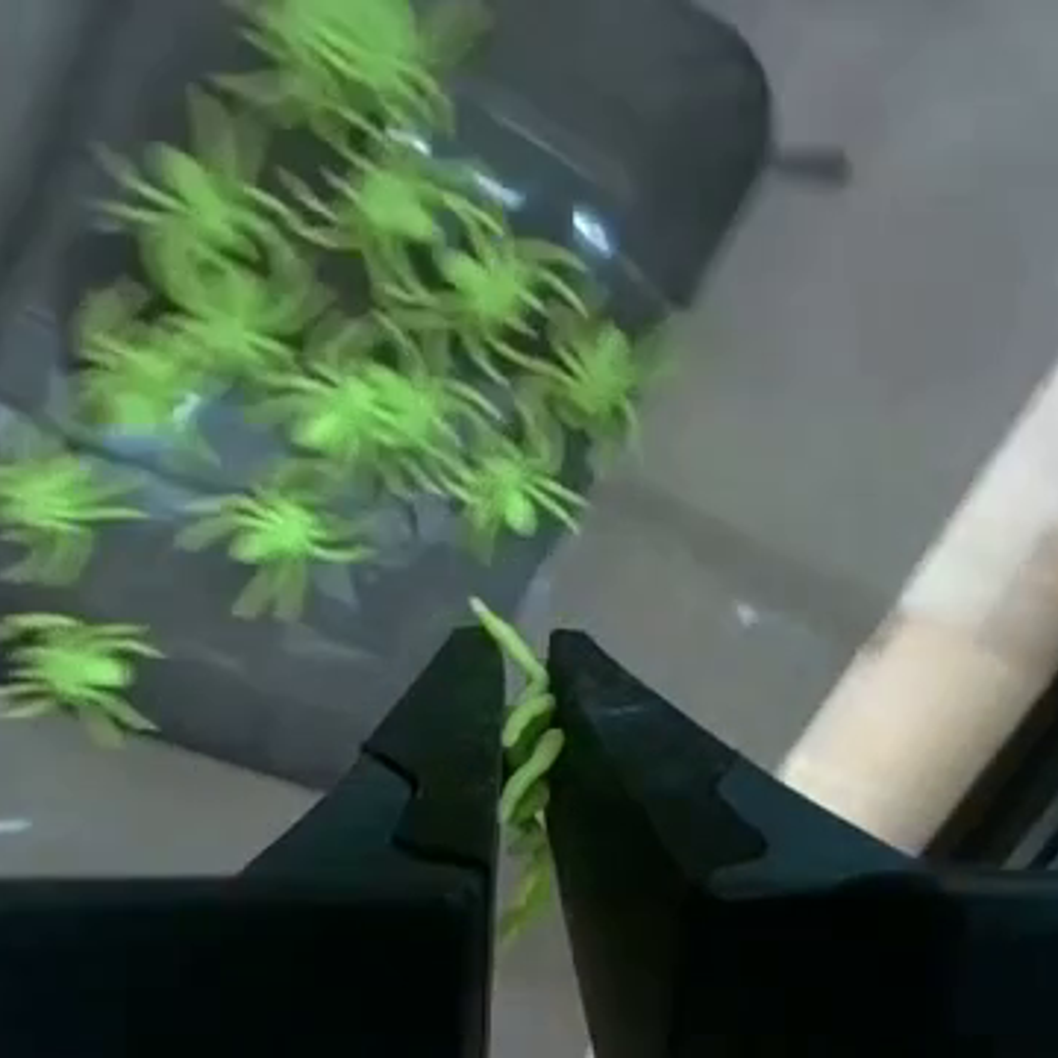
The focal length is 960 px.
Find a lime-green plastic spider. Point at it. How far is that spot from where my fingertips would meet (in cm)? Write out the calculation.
Where the fingertips would meet: at (546, 690), depth: about 10.9 cm
Lime-green plastic spider: at (204, 218), depth: about 16.4 cm
Forward = object depth - fingertip depth = 16.4 - 10.9 = 5.5 cm
Right of the fingertips: about -5.3 cm
Down from the fingertips: about -7.1 cm
Total distance = sqrt(forward^2 + right^2 + down^2) = sqrt(5.5^2 + (-5.3)^2 + (-7.1)^2) = 10.4 cm
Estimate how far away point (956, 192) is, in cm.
19.0
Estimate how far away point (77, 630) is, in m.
0.189
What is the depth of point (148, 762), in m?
0.209
